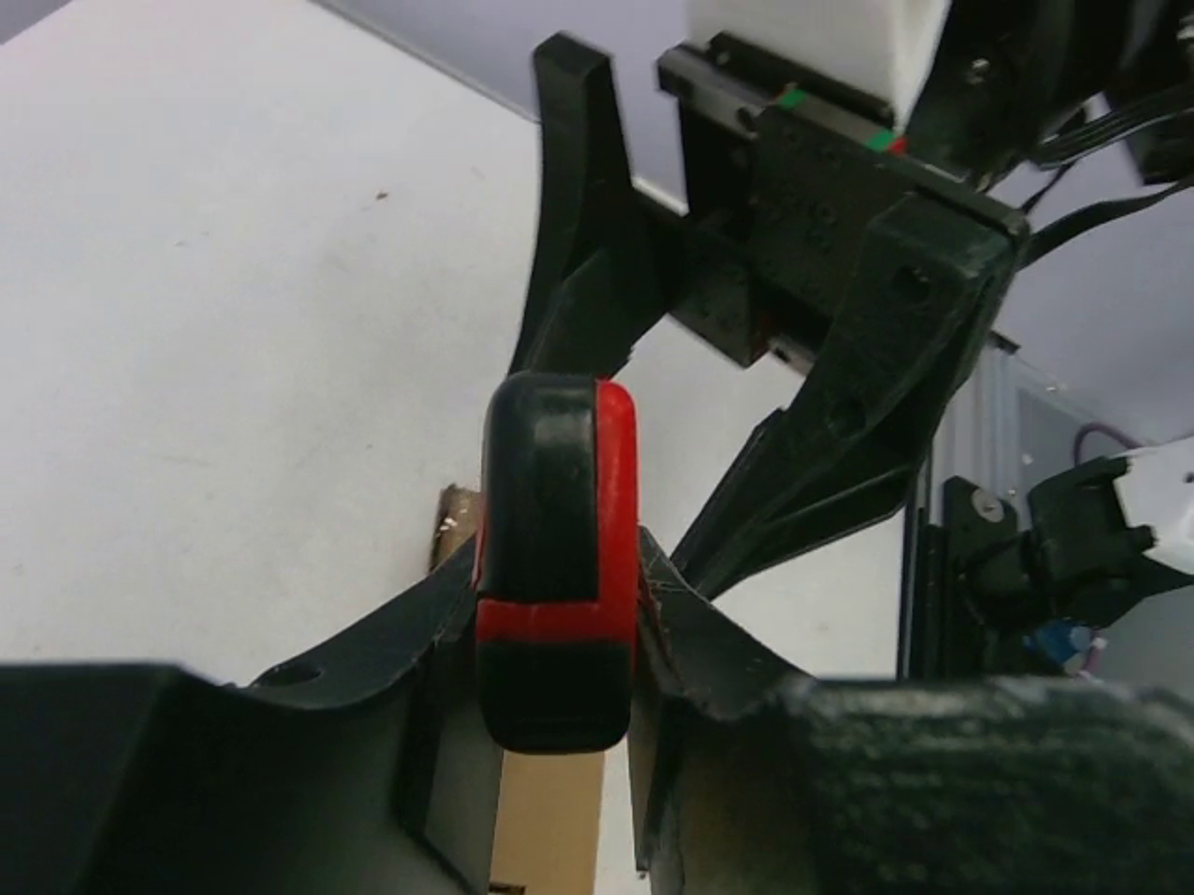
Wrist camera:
From the image, the width of the red-and-black utility knife at column 556, row 541 is estimated at 0.8 in.
The span of the red-and-black utility knife at column 556, row 541 along its longest direction is 1.9 in.
The distance from the camera to the red-and-black utility knife at column 556, row 541 is 3.6 in.
